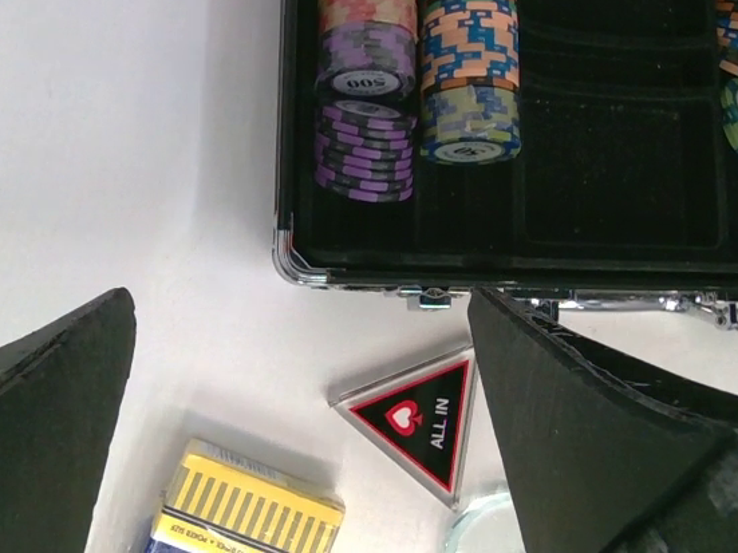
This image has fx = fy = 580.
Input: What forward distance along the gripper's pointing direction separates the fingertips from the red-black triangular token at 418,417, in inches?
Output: 0.5 in or so.
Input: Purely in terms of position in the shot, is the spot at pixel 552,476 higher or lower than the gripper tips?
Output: The spot at pixel 552,476 is lower in the shot.
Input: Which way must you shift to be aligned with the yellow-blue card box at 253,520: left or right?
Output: Left, as far as I can tell.
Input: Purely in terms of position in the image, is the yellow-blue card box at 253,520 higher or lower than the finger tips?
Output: The yellow-blue card box at 253,520 is lower in the image.
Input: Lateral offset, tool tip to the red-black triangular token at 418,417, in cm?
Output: Just about 4.8 cm to the right.
